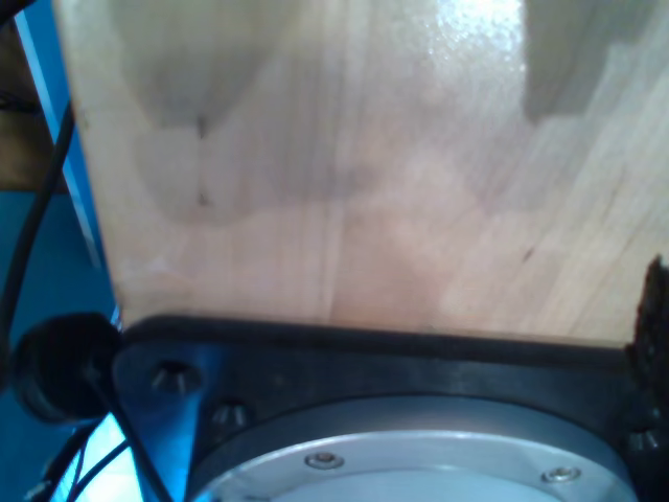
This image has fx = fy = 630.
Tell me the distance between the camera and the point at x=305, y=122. About 0.095 m.
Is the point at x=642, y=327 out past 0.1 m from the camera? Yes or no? Yes.
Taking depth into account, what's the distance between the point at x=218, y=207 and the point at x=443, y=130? About 0.039 m.
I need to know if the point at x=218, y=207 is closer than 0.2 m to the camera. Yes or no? Yes.
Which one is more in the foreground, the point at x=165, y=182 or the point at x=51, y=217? The point at x=165, y=182.
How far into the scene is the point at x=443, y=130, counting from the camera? About 0.096 m.
